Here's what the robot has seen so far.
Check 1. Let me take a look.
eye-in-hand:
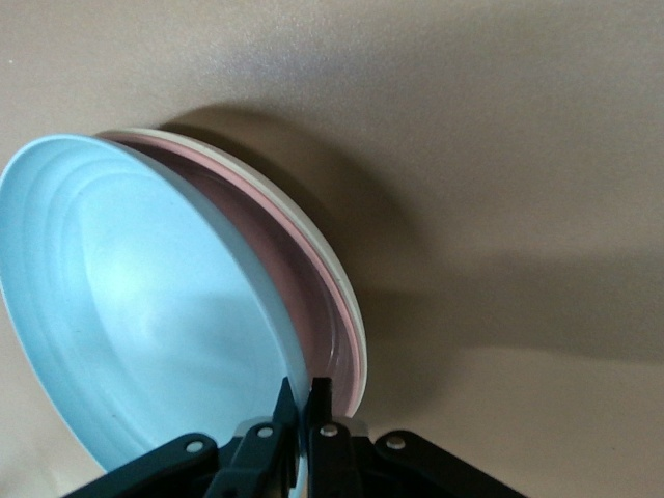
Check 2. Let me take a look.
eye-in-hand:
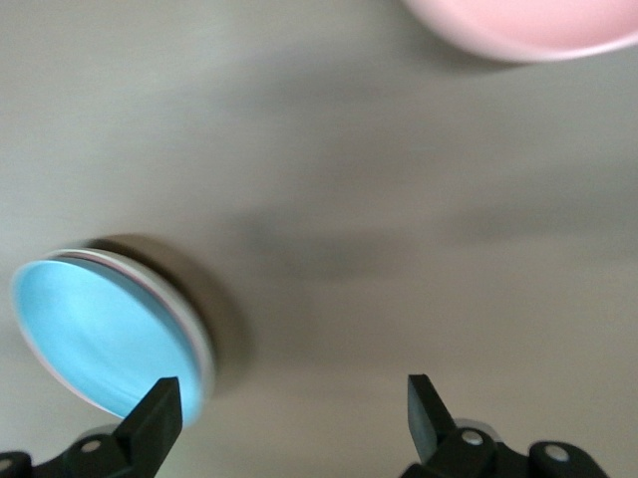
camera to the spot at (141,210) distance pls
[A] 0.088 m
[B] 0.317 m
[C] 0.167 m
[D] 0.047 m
[B] 0.317 m
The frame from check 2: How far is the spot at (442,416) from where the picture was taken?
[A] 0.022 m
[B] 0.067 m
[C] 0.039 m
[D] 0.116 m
[D] 0.116 m
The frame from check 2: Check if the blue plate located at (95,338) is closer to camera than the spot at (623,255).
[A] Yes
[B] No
[B] No
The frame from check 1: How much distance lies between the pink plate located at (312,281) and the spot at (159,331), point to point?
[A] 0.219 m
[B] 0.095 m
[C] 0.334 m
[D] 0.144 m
[B] 0.095 m
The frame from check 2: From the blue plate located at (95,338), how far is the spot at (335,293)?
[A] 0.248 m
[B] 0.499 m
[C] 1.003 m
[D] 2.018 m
[A] 0.248 m
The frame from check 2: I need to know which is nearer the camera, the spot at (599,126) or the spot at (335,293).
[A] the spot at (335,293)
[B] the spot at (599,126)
[B] the spot at (599,126)
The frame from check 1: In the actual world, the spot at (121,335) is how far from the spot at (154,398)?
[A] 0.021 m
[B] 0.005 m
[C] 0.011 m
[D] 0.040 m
[D] 0.040 m
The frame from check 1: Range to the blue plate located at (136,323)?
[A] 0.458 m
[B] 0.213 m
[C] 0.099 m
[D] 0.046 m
[B] 0.213 m
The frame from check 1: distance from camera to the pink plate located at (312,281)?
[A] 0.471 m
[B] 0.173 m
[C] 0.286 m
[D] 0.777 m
[B] 0.173 m
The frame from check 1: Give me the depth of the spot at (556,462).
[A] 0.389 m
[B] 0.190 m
[B] 0.190 m
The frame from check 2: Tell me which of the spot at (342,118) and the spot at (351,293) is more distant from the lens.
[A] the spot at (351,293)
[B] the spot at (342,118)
[A] the spot at (351,293)
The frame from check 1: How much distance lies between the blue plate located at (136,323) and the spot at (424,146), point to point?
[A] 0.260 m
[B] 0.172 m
[B] 0.172 m
